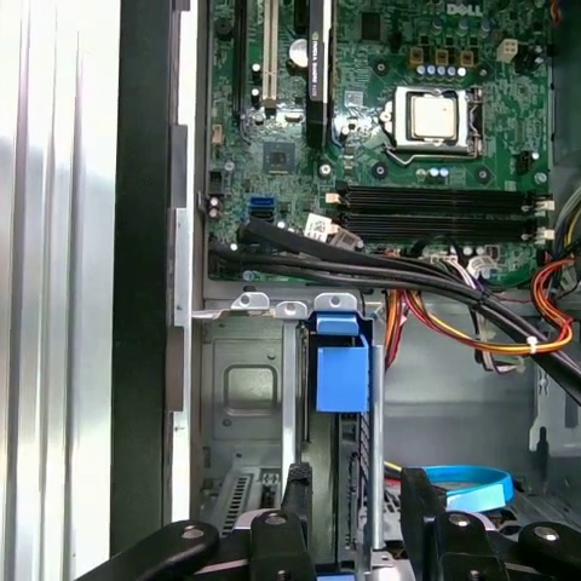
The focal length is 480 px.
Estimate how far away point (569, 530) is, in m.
0.106
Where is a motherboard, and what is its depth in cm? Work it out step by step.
Pixel: (379, 126)
Edges: (208, 137), (548, 142)
Span in pixels = sqrt((548 - 208)^2 + (142 - 137)^2) = 340 px
Real span: about 24.7 cm
Distance = focal length * real span / span in pixels = 480 * 24.7 / 340 = 34.9 cm
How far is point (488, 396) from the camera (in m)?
0.361
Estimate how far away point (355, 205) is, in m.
0.329
